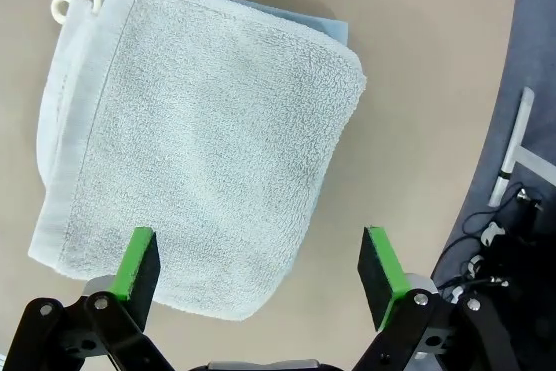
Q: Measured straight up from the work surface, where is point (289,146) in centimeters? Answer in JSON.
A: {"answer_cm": 3.5}
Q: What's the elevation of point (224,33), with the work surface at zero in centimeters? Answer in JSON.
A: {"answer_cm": 4.0}
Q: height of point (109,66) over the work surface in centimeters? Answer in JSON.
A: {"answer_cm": 4.4}
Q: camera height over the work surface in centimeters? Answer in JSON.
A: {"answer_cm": 24.7}
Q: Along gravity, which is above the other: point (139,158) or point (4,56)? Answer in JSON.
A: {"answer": "point (139,158)"}
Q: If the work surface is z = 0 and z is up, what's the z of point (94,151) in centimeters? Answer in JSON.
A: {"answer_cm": 4.4}
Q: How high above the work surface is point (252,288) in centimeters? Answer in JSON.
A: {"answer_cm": 3.5}
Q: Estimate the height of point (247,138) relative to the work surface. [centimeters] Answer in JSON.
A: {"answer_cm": 3.6}
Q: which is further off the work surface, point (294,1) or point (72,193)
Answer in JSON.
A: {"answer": "point (72,193)"}
